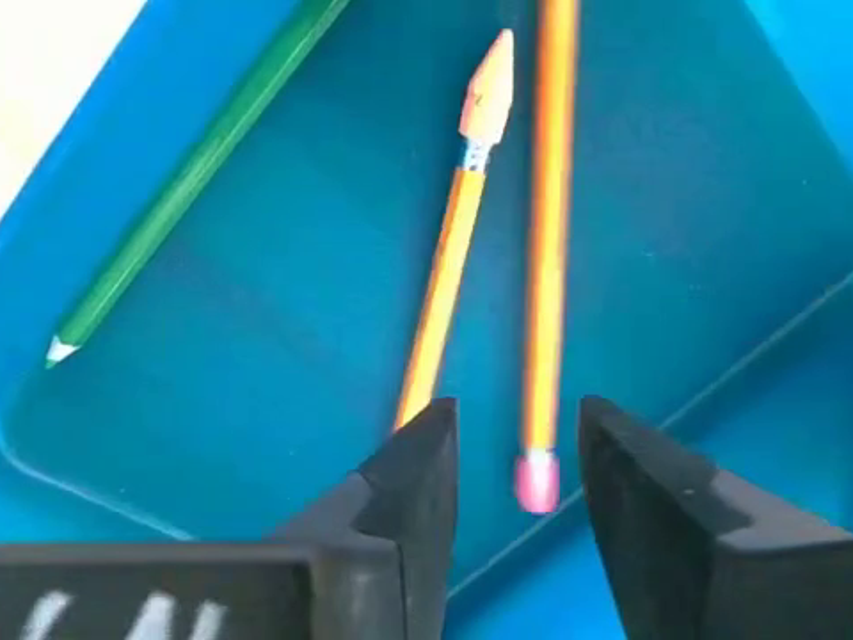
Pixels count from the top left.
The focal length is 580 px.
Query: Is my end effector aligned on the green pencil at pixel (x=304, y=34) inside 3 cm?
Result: no
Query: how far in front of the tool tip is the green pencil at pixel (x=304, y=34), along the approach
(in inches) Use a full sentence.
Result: Looking down the gripper's axis, the fingertips are behind the green pencil at pixel (x=304, y=34) by 1.9 in.
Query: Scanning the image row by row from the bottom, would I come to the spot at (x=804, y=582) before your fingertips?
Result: Yes.
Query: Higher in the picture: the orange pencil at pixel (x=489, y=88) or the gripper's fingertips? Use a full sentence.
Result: The orange pencil at pixel (x=489, y=88) is higher in the picture.
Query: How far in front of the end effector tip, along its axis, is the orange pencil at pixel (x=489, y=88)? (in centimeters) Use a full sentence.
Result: The fingertips would draw level with the orange pencil at pixel (x=489, y=88) after a forward move of 5.0 cm.
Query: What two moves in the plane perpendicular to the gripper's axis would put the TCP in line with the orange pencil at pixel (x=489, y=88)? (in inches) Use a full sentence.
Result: To center the orange pencil at pixel (x=489, y=88) on the tool axis, the gripper moves 0.2 in to the left and 2.3 in up.
